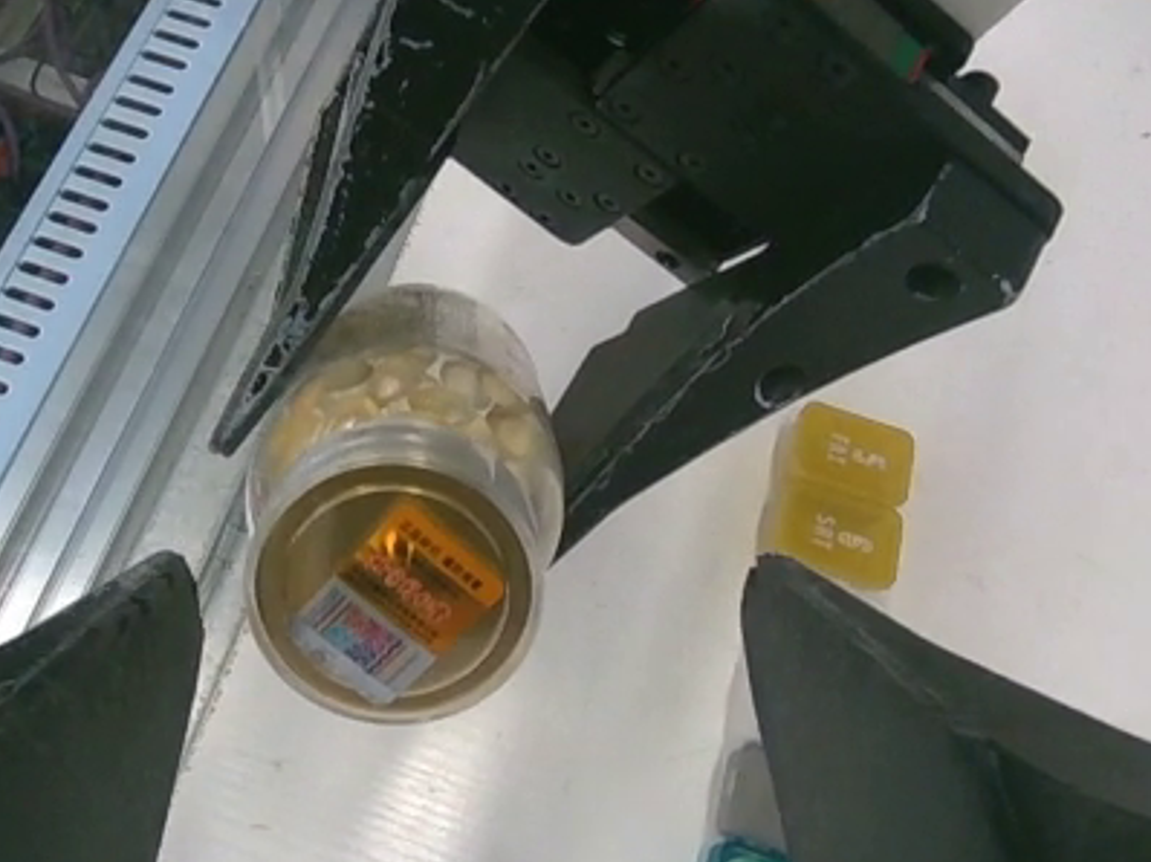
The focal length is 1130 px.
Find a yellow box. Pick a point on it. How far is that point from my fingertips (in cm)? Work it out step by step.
Where the fingertips would meet: pixel (473, 584), depth ≈ 14.9 cm
Yellow box: pixel (848, 455), depth ≈ 37.0 cm
Forward = object depth − fingertip depth = 37.0 − 14.9 = 22.1 cm
Right of the fingertips ≈ 12.1 cm
Down from the fingertips ≈ -1.6 cm
Distance = √(forward² + right² + down²) = √(22.1² + 12.1² + (-1.6)²) = 25.2 cm
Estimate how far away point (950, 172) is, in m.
0.16
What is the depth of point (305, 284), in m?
0.19
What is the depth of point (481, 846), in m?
0.33
